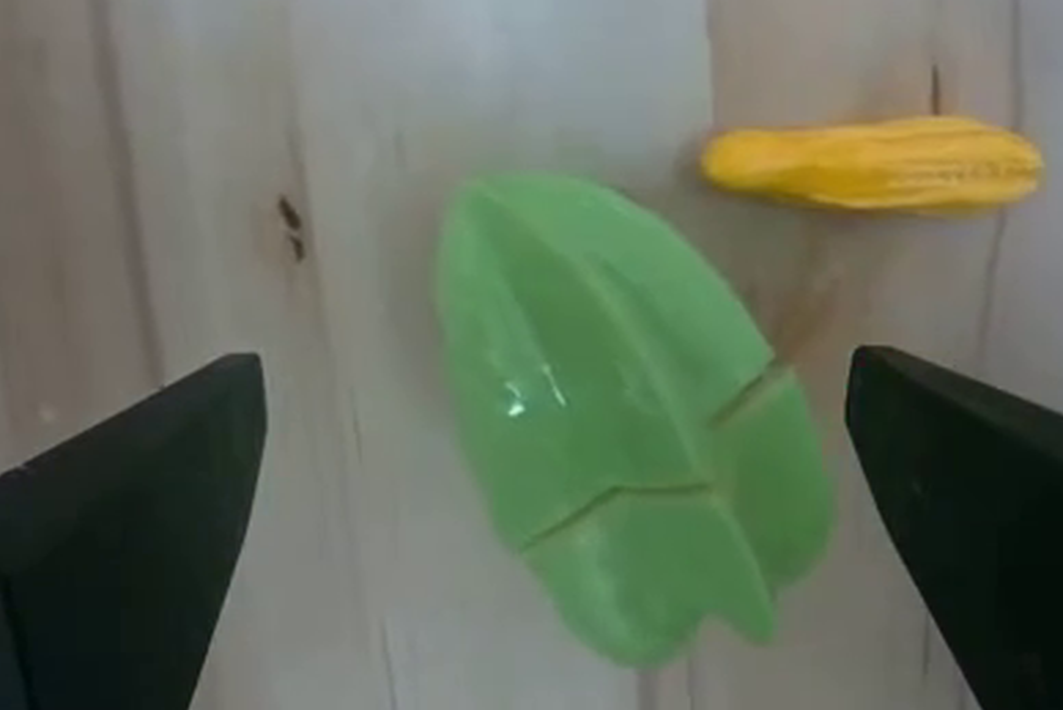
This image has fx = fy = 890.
Q1. Test: the green leafy toy seen at <623, 418> width greater than 10 centimeters?
A1. no

Q2. What distance is the green leafy toy seen at <623, 418> from the camera at, in centimetres?
A2. 12.6

